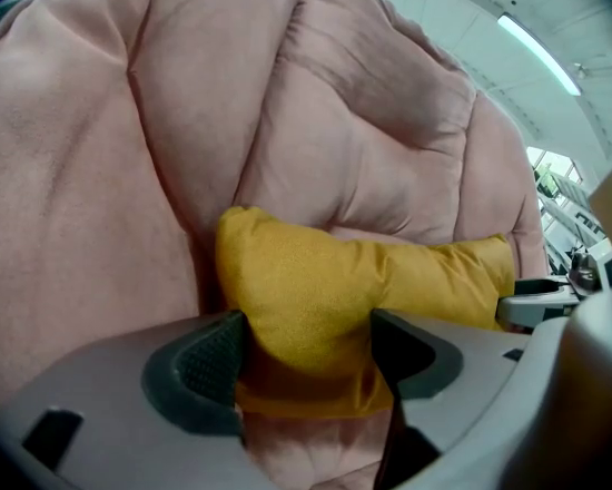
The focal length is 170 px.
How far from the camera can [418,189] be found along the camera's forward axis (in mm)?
210

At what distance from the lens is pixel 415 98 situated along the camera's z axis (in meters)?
0.147

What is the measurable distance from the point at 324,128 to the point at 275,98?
57mm

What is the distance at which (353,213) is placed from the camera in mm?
207

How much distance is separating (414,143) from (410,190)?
7.9 cm

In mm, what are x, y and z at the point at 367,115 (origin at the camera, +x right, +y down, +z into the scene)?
(80, -165, 172)

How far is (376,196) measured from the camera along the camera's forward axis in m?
0.198

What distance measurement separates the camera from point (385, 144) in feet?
0.618

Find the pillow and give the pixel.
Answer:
(326,293)

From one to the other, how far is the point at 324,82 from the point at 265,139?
0.309 ft

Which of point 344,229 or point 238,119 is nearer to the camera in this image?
point 238,119

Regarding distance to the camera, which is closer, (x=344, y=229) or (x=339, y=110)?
(x=339, y=110)

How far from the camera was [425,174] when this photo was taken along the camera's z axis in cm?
20.7

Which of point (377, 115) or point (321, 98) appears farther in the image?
point (377, 115)

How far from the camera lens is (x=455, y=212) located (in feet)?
0.741

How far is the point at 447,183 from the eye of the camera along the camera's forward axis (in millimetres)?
211

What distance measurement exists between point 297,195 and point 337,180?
0.050 metres

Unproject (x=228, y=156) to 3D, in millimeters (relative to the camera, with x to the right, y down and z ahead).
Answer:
(-57, -64, 108)
